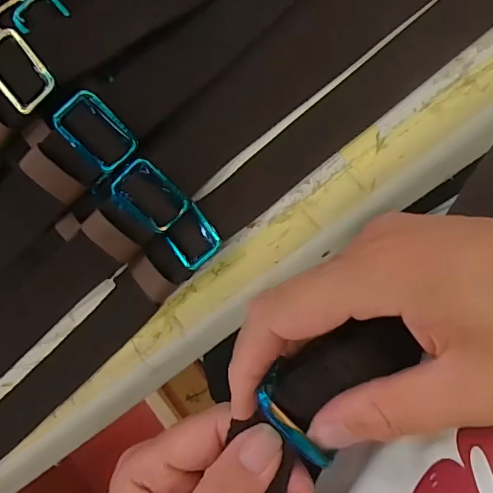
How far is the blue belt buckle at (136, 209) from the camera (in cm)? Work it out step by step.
Endpoints: (120, 172), (175, 222)
True size ≈ 4.7 cm
Size in the image = √((175 − 120)² + (222 − 172)²) = 74 px
Focal length ≈ 460 px
Depth = focal length × true size / size in the image = 460 × 4.7 / 74 = 29.2 cm
